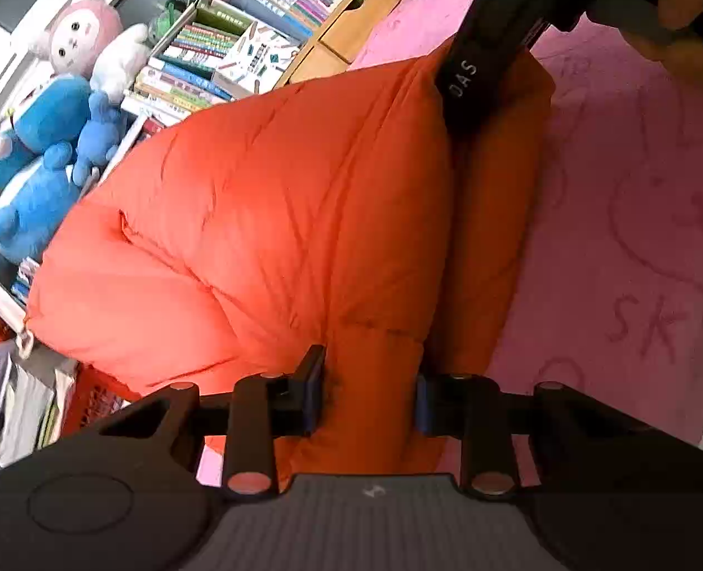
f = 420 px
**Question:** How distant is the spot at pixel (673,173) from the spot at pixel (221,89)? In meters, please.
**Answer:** It's about 0.661 m.

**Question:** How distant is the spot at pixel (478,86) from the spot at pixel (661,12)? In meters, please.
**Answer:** It's about 0.072 m.

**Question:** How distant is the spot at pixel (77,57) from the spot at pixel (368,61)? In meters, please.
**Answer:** It's about 0.506 m.

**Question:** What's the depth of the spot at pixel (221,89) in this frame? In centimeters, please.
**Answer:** Roughly 60.8 cm.

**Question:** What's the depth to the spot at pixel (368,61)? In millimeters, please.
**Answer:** Close to 543 mm.

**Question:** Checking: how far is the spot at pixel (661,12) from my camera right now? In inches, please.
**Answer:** 3.1 in, roughly.

